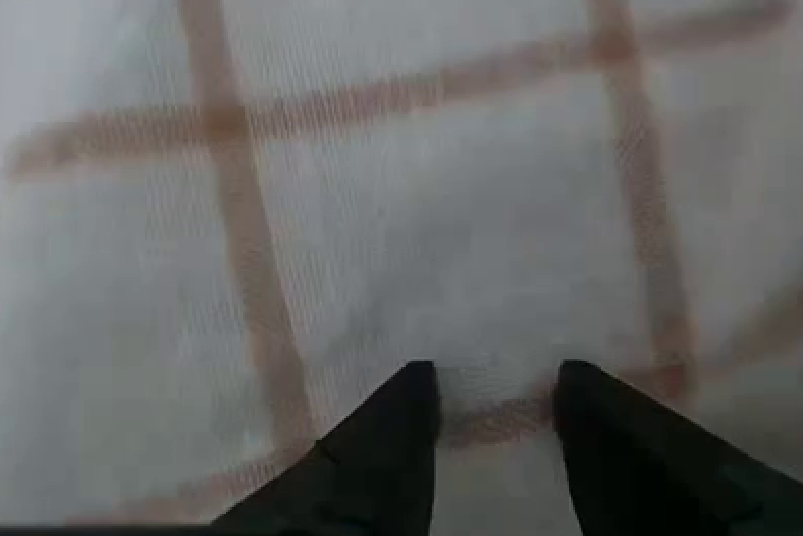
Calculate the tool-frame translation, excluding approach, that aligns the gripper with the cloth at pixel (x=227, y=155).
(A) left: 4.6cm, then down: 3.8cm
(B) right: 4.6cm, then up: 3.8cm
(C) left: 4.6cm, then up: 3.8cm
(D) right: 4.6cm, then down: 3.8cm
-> C
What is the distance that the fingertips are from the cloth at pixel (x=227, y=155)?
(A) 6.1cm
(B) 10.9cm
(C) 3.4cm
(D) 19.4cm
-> A
